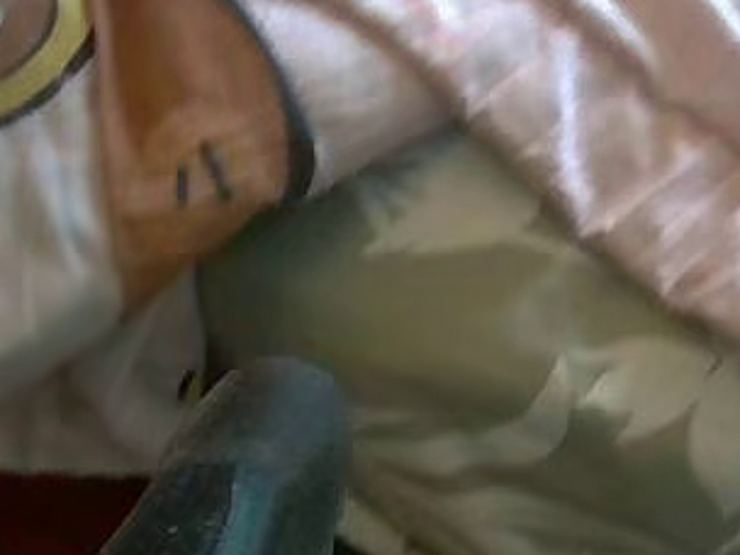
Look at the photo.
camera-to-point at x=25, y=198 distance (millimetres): 306
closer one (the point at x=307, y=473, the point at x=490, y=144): point at x=307, y=473
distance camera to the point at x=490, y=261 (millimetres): 329
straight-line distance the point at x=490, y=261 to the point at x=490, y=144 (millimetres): 38
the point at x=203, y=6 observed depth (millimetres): 316
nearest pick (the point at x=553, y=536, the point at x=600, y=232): point at x=600, y=232
